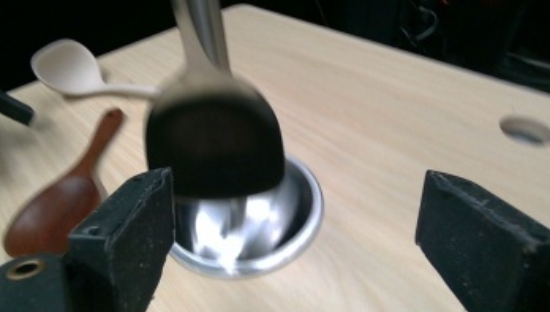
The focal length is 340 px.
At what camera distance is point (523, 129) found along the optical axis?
1.212 feet

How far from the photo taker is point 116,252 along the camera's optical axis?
0.062 metres

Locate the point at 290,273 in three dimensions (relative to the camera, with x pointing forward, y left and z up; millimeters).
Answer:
(256, -11, -88)

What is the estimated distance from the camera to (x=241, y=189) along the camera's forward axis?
0.669ft

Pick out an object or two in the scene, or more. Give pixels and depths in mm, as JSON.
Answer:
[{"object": "hanging spatula", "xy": [214, 141], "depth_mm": 190}]

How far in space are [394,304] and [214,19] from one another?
0.712ft

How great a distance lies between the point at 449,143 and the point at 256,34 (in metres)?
0.367

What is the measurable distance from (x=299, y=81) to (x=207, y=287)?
0.983 ft

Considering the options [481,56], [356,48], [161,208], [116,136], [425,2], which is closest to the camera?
[161,208]

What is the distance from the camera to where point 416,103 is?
0.410 meters

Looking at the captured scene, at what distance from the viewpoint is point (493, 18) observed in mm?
1346

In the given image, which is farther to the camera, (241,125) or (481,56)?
(481,56)

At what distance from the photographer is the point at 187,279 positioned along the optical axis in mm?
254

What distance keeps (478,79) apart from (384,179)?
22.8 centimetres

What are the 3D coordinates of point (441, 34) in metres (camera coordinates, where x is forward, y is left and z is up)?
(1.702, -0.806, 0.590)

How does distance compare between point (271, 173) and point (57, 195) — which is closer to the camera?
point (271, 173)

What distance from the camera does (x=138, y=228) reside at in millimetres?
71

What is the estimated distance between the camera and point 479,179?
31.7 centimetres
